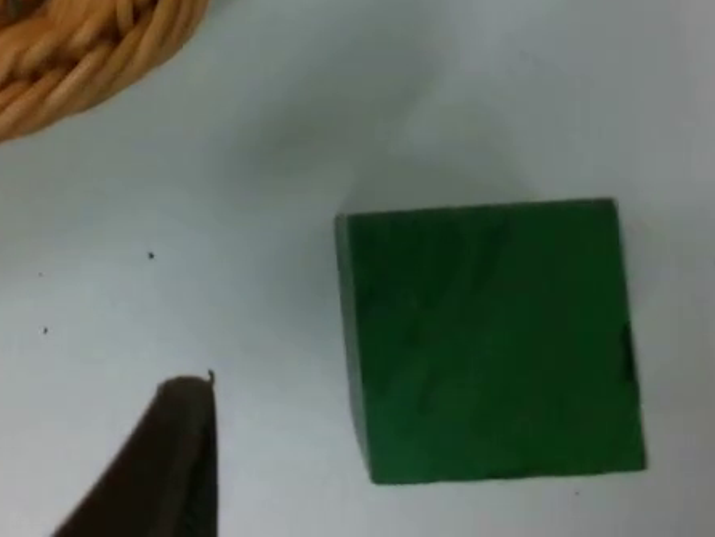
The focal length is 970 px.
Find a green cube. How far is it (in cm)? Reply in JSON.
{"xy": [488, 335], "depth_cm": 17.6}
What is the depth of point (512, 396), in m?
0.175
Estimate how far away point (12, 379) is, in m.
0.226
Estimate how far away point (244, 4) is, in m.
0.232
